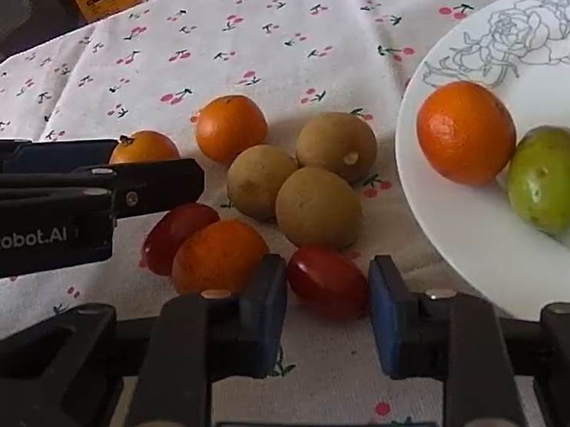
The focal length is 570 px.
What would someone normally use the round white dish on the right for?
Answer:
It's a plate, normally used for serving or holding food.
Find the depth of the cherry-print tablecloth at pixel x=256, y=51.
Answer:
The camera sees the cherry-print tablecloth at pixel x=256, y=51 at a depth of 0.308 m.
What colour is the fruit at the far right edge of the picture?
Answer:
It is green.
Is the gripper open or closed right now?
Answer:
The gripper is open, with its two jaws apart on either side of a red fruit.
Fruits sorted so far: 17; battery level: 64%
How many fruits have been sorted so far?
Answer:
So far, 17 fruits have been sorted.
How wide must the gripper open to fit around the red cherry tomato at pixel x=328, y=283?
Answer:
The red cherry tomato at pixel x=328, y=283 is roughly 0.019 m across.
